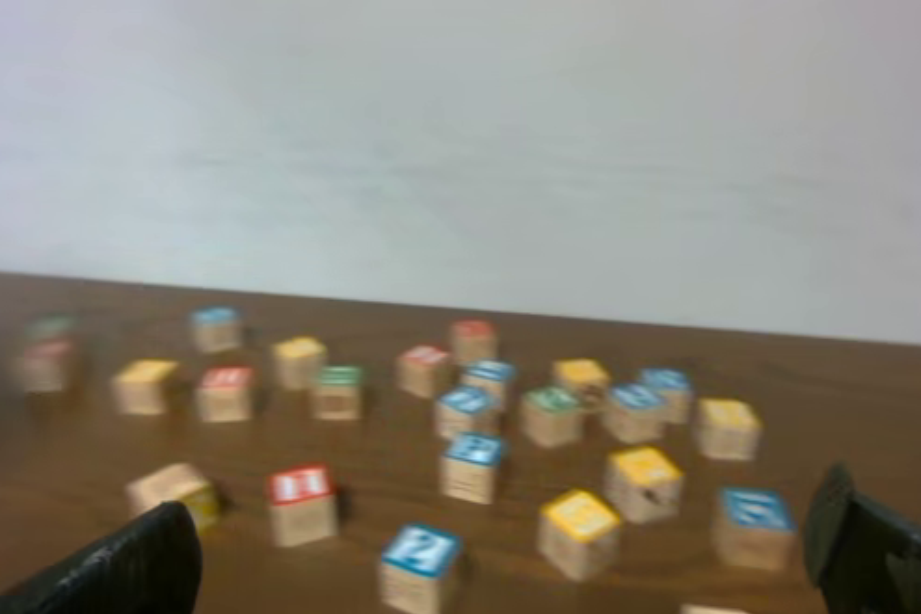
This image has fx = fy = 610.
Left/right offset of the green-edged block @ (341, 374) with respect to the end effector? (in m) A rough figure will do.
left 0.12
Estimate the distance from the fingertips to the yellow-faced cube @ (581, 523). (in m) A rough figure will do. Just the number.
0.24
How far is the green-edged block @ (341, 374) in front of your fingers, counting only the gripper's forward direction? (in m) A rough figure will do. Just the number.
0.33
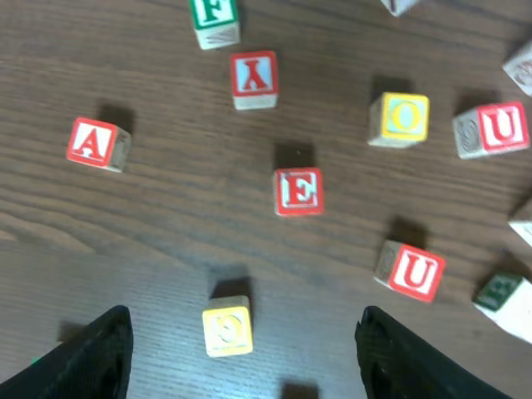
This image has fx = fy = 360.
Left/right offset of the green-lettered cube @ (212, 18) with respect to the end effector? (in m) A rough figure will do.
left 0.02
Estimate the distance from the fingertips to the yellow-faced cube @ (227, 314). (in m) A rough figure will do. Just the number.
0.15
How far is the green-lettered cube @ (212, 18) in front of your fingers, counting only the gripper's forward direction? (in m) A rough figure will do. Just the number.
0.20
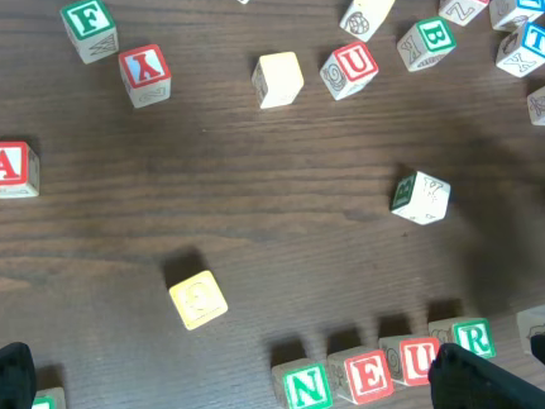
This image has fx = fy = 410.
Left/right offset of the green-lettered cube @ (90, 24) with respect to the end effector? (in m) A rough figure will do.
left 0.10
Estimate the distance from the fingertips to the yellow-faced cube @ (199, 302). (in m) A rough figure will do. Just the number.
0.18
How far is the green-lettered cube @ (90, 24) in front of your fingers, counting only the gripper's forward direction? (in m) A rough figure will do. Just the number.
0.26
